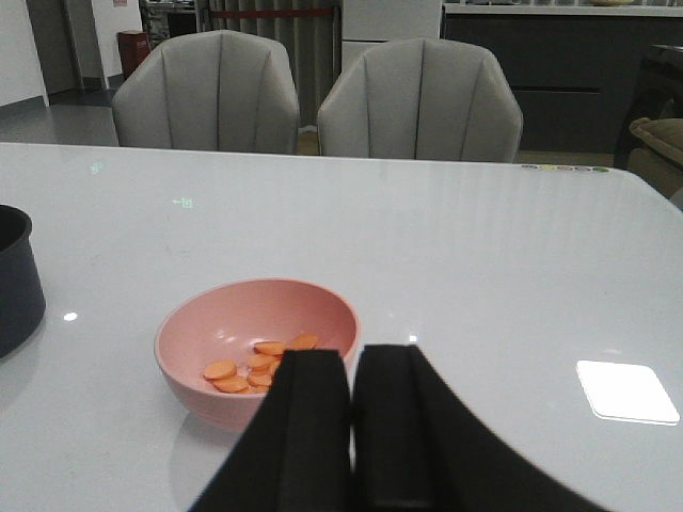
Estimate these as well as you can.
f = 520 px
Can you see whether the spot at x=442, y=224 or the spot at x=124, y=91 is farther from the camera? the spot at x=124, y=91
Along the viewing direction, how far away is the spot at x=171, y=346? about 36.7 centimeters
is the spot at x=190, y=356 closer than 25 centimeters to the camera no
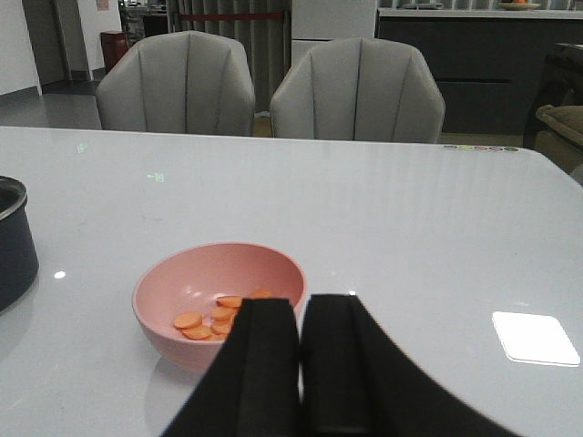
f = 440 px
Can you see whether the spot at x=204, y=386 or the spot at x=485, y=167 is farther from the camera? the spot at x=485, y=167
Along the viewing direction, how far away is the spot at x=440, y=379? about 34.4 centimeters
is the spot at x=321, y=153 closer than 45 centimeters to the camera no
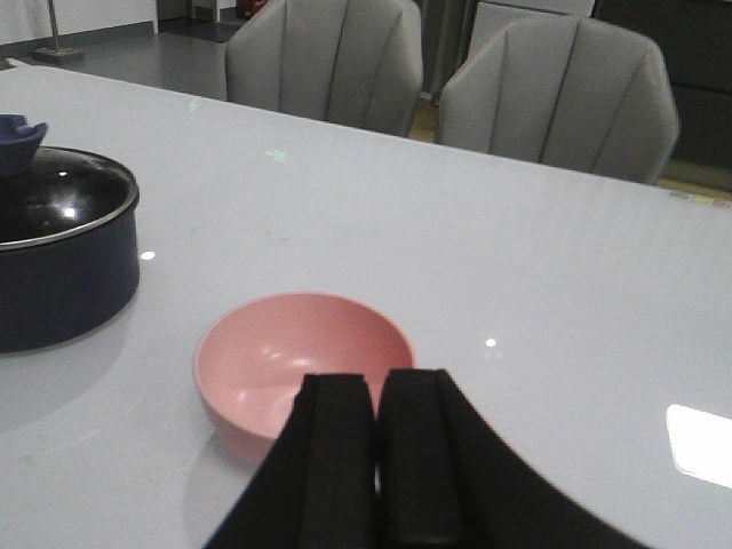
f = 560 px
Can you see whether the spot at x=469, y=120 or the spot at x=708, y=384 is farther from the camera? the spot at x=469, y=120
Along the viewing direction, how far away is the spot at x=160, y=419? about 36.9 centimeters
is the spot at x=500, y=243 closer than 100 centimeters to the camera yes
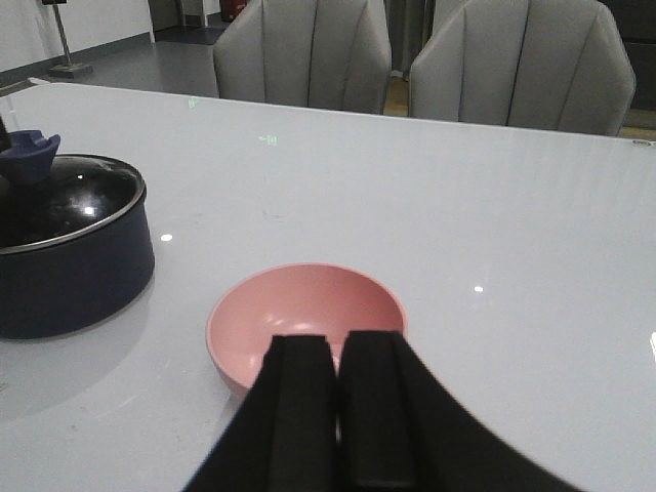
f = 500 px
Can you see whether the spot at x=202, y=140 or the spot at x=485, y=72 is farther from the camera? the spot at x=485, y=72
Along the viewing direction, how far away is the spot at x=301, y=94? about 130.6 centimeters
is the spot at x=335, y=332 closer than 70 centimeters to the camera yes
